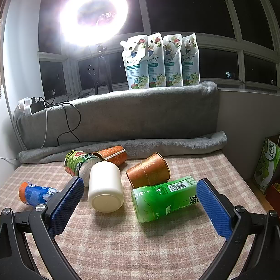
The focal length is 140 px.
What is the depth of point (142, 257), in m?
0.16
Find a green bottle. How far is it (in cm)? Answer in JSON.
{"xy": [165, 199], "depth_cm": 20.8}
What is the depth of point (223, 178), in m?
0.29
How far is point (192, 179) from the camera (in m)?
0.23
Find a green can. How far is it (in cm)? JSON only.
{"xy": [77, 165], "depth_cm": 29.1}
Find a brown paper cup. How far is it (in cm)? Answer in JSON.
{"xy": [148, 171], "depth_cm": 28.4}
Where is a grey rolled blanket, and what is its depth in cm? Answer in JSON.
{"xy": [172, 143], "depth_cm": 39.1}
